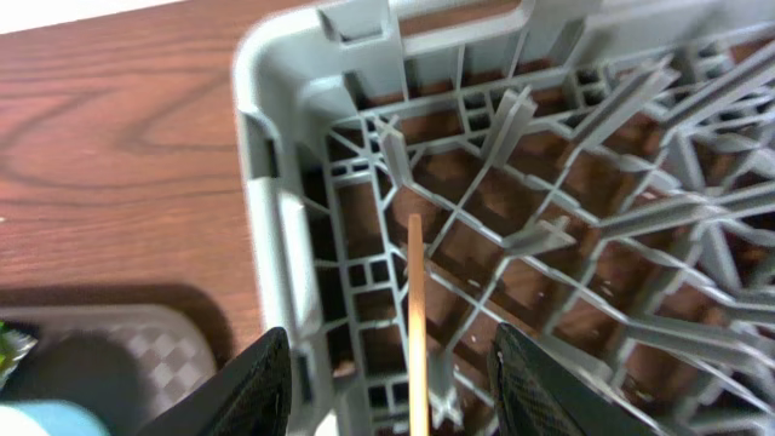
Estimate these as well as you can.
[INFO] Image up/down needed from the gripper axis for the big grey lattice dishwasher rack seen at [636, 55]: up
[INFO] forward gap from the jaw tips along the gripper's axis to the big grey lattice dishwasher rack: 0.18 m
[INFO] left or right from the gripper to the big grey lattice dishwasher rack: right
